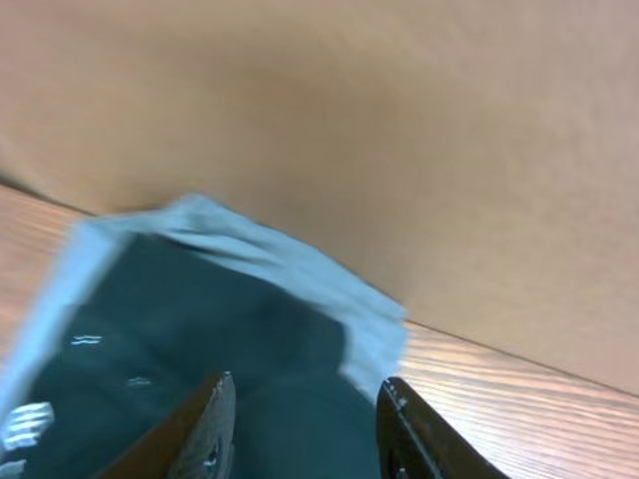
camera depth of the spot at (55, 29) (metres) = 0.23
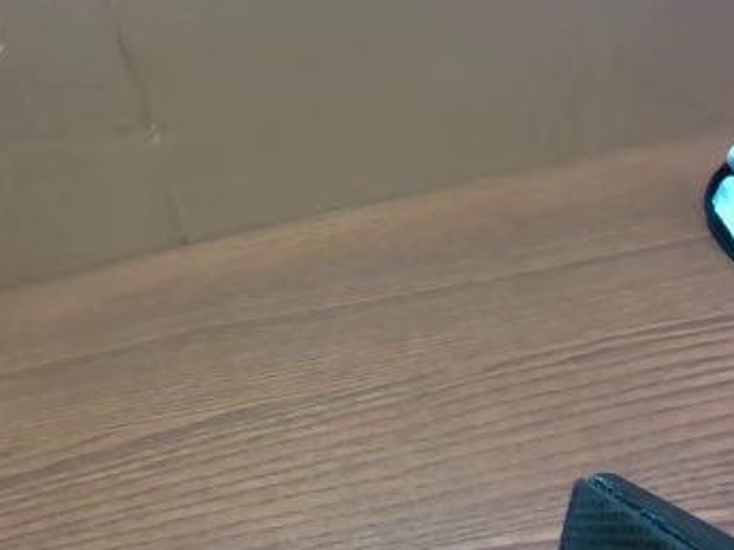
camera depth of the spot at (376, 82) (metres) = 0.59
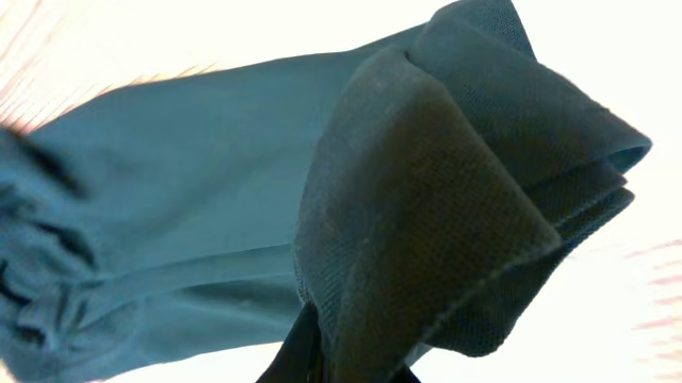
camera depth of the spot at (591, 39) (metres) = 0.15
